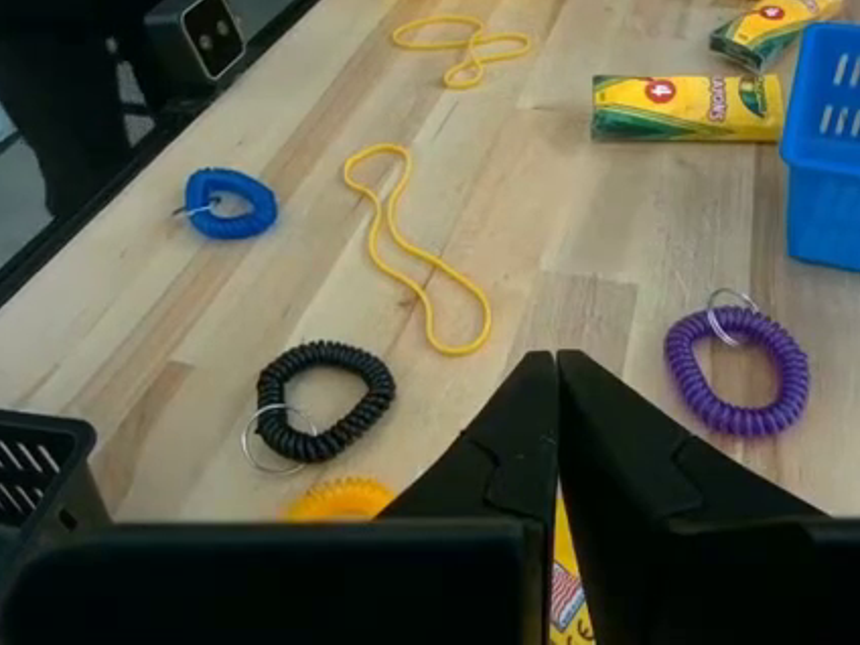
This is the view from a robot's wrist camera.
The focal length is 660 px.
(1) With the gripper at the image centre, which of its sides is more likely to bump the yellow Crayola crayon pack near column 650, row 108, left or right?
Solution: right
(2) Suppose a fan blew on the yellow Crayola crayon pack near column 650, row 108 from the side that faces the centre of the picture. Which way would it get pushed, right or left?
Solution: right
